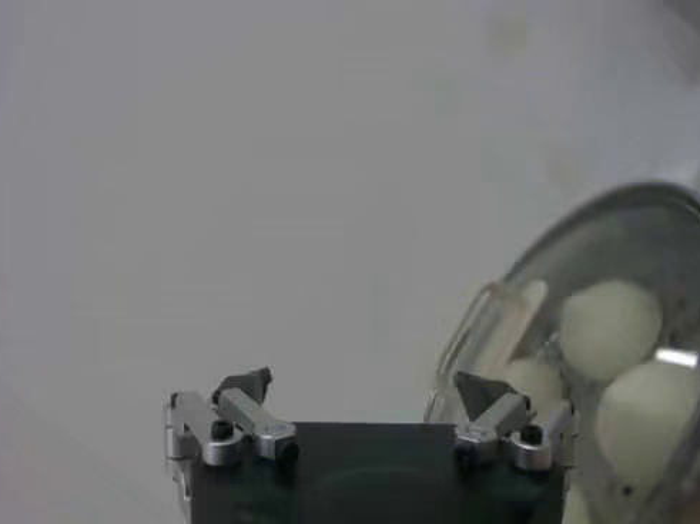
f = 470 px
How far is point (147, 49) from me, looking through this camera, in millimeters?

The depth is 635 millimeters.

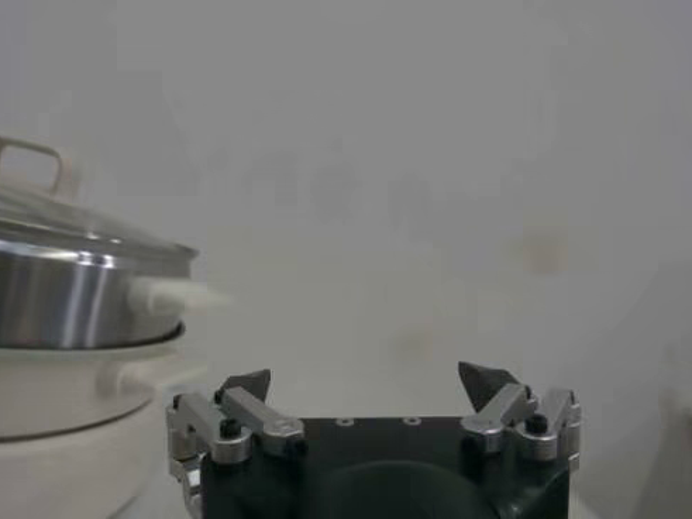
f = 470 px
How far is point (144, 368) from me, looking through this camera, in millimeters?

The depth is 328 millimeters.

